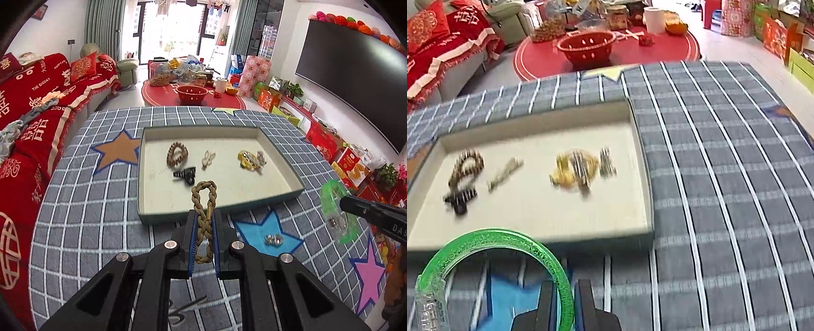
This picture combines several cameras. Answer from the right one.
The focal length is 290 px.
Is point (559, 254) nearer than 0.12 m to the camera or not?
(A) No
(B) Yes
A

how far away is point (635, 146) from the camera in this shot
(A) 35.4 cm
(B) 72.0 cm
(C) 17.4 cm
A

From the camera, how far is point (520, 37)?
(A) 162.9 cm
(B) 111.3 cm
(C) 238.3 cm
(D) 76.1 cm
C

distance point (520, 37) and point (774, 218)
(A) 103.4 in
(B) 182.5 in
A

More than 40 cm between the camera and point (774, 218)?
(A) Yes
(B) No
B

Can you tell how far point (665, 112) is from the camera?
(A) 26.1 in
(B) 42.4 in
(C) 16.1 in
C

